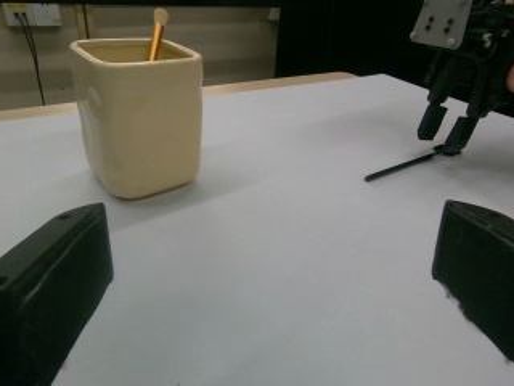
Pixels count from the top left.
How far should the jaws open to grab the cup? Measure in centimeters. Roughly is fine. Answer in a sentence.
Answer: The span of the cup from edge to edge is 9 centimeters.
What's the as-the-crow-flies distance from the cup at <138, 95> to the makeup brush at <153, 52>? Measure in centimeters. Roughly is fine. Answer in a sentence.
Answer: The cup at <138, 95> and the makeup brush at <153, 52> sit about 8 centimeters from each other.
How long is the cup, measured along its longest visible side? Measure in centimeters. Roughly is fine. Answer in a sentence.
Answer: The estimated length of the cup is 14 centimeters.
what depth is the cup at
Measure in centimeters. Roughly is fine. Answer in a sentence.
Answer: The cup lies at roughly 24 centimeters from the camera.
